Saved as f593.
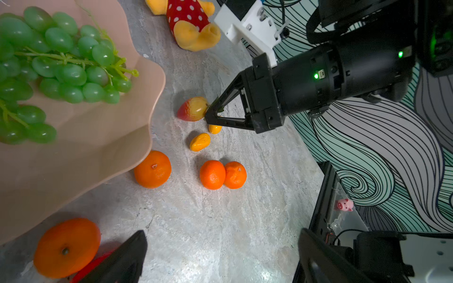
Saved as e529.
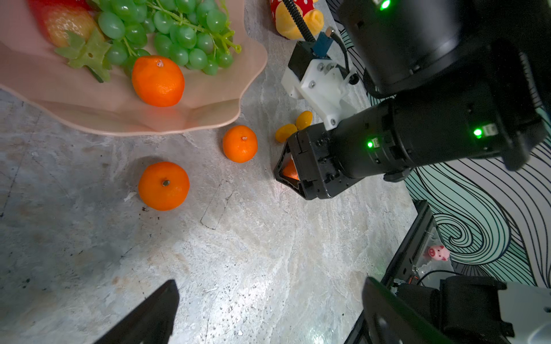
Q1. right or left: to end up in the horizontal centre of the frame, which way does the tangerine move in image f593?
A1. Right

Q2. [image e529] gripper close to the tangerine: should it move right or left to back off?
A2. Right

